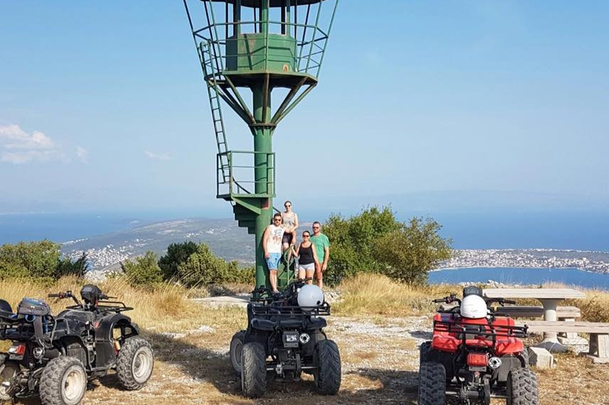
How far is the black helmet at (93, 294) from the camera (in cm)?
868.0
